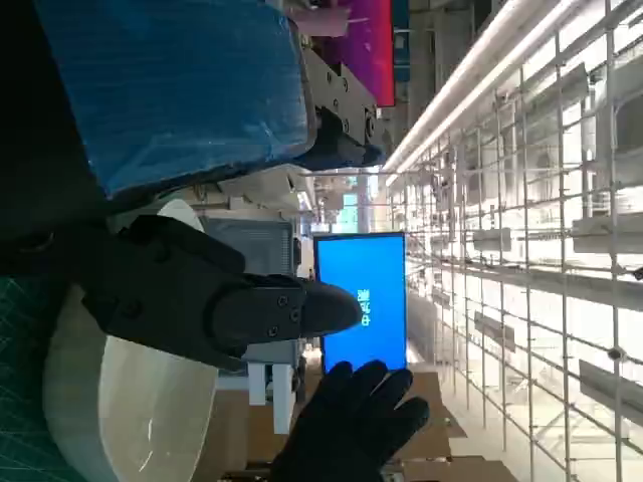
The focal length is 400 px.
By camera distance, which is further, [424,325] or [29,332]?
[424,325]

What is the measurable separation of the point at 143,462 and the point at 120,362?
9.6 centimetres

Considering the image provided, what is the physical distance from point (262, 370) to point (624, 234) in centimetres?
269.7

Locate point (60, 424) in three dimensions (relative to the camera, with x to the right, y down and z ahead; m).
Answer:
(-0.148, 0.103, 0.222)

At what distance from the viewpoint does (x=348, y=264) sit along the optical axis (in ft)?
5.06

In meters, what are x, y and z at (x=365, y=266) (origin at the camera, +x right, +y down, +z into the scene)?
(0.176, 0.090, 1.548)

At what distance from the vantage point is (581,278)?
119.03 inches

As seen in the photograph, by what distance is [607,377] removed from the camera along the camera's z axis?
9.522 feet

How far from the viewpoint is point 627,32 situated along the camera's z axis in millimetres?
2711

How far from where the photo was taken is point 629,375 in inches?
107.10

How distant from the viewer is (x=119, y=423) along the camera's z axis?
31.7cm

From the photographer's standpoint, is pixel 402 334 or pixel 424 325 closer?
pixel 402 334

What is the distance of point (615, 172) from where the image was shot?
2.77 meters

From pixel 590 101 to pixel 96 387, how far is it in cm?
381.6

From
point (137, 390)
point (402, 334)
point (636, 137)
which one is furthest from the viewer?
point (636, 137)

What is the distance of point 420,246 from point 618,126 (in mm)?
3242

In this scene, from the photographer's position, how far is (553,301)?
11.674 feet

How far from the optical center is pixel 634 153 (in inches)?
103.03

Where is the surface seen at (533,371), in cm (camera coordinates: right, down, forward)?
(207.4, 123.7, 379.0)

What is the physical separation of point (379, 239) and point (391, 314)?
30.4 cm

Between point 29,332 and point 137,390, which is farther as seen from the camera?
point 137,390

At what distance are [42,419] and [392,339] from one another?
56.67 inches

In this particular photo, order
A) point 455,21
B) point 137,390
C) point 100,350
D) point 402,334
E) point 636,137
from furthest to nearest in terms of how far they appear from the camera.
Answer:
point 455,21
point 636,137
point 402,334
point 137,390
point 100,350
